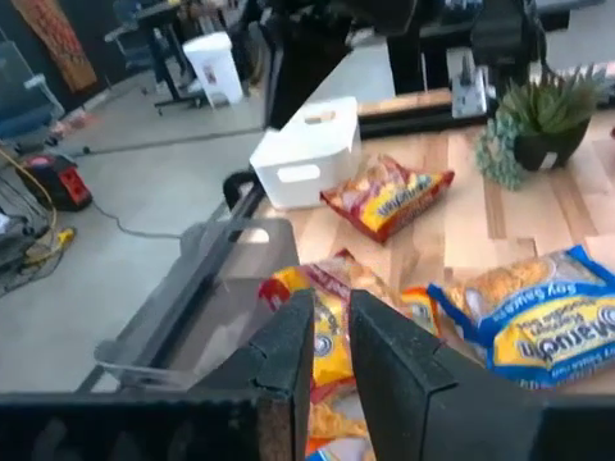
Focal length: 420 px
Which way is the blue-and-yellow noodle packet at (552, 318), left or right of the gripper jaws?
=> I'm going with right.
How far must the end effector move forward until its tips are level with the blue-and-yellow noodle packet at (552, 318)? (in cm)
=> Estimated 17.7 centimeters.
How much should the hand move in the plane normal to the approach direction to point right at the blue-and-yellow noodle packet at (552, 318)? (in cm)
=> You'd move 18.7 centimeters right and 11.2 centimeters down.
